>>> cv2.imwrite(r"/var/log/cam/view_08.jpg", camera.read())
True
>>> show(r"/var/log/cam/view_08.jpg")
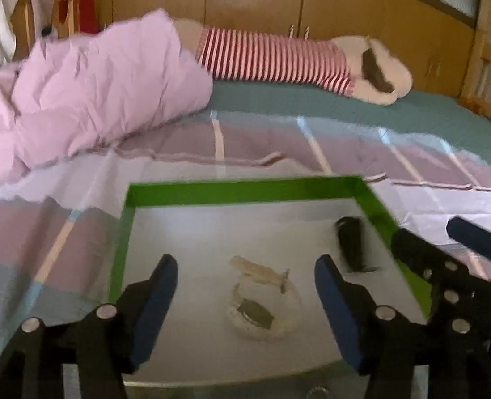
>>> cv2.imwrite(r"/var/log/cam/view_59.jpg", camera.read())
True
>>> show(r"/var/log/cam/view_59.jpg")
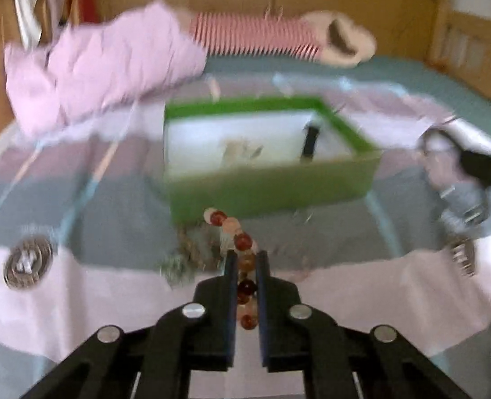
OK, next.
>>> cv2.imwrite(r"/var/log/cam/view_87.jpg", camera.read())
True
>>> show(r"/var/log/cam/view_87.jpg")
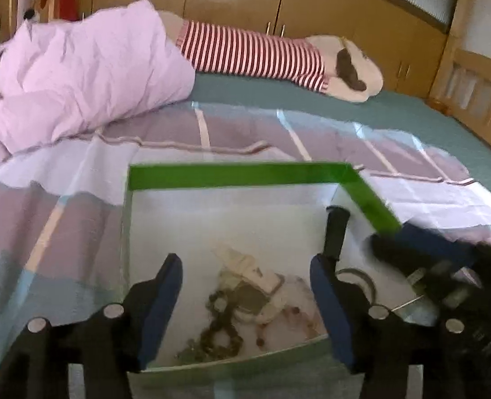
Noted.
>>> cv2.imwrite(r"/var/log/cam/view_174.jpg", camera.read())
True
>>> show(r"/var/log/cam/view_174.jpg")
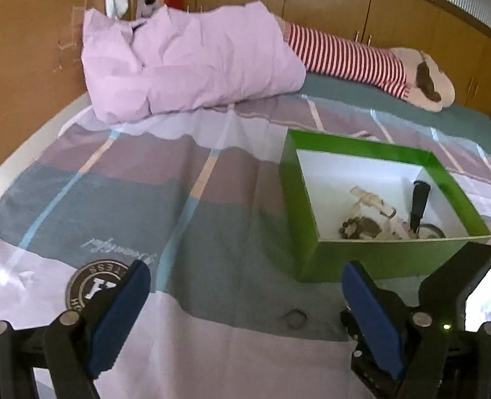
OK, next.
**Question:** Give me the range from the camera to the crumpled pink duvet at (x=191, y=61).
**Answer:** approx. 20.1 in

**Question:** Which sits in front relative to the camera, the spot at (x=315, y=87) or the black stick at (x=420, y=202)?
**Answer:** the black stick at (x=420, y=202)

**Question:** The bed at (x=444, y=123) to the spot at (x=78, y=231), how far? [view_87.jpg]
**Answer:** approx. 55.7 in

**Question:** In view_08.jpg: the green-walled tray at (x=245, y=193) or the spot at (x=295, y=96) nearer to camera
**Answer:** the green-walled tray at (x=245, y=193)

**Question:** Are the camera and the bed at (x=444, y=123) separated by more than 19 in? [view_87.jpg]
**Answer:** yes

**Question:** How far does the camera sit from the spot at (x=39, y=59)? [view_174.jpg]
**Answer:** approx. 13.3 in

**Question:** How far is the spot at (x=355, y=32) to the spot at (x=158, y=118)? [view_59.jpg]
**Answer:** approx. 37.3 in

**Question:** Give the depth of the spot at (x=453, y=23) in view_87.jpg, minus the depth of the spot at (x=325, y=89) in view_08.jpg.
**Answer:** 5.9 in

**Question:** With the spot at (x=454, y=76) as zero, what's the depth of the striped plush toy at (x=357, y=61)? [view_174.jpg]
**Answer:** approx. -6.6 in

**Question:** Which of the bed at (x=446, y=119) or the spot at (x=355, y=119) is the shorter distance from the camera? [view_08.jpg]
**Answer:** the spot at (x=355, y=119)

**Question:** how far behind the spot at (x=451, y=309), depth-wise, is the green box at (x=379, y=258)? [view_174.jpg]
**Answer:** approx. 5.8 in

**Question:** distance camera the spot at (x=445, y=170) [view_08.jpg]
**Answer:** approx. 19.6 in

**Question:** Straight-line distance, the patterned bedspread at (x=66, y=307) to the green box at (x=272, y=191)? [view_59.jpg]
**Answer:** approx. 10.2 in

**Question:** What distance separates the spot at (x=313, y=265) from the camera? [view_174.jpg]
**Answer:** approx. 10.1 in

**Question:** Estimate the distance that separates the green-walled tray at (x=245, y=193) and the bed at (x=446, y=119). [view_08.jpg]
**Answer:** approx. 38.0 in

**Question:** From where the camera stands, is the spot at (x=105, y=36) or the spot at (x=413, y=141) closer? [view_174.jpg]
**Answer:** the spot at (x=105, y=36)

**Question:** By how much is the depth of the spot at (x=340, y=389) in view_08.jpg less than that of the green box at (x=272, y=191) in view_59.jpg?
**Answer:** 5.1 in

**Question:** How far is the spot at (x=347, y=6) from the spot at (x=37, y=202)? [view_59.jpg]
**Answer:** approx. 58.8 in

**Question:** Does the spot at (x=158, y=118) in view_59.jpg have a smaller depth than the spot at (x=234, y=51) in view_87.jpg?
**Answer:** yes

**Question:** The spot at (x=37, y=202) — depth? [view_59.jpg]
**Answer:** approx. 13.1 in

